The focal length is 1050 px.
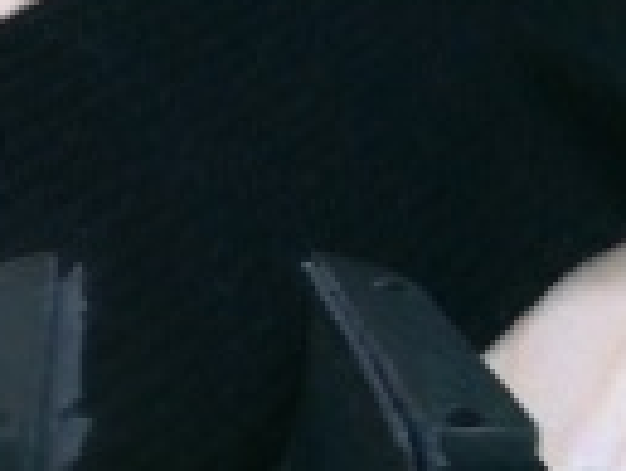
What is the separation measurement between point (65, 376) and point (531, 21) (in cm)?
11.5

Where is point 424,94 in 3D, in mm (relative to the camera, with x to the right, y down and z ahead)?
(15, -20, 159)

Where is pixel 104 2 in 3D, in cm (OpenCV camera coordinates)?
(-2.9, -3.2, 14.2)

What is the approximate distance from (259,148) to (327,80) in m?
0.018

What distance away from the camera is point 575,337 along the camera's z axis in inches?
6.08

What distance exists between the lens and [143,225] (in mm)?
126

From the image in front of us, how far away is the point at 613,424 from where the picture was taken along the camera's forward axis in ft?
0.491

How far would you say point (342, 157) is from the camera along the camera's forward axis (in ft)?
0.478

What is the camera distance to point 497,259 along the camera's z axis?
15.2 cm

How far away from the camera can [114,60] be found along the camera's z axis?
0.137m

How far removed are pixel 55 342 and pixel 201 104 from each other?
6.1 cm

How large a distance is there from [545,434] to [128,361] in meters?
0.062

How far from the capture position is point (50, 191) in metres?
0.124

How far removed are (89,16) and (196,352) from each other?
0.058 m

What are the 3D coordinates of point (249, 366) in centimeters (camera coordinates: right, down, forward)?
(-0.7, 1.3, 10.7)

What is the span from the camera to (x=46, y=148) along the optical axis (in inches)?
4.98

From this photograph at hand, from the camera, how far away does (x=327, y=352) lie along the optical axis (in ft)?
0.311

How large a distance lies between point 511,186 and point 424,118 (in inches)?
0.62
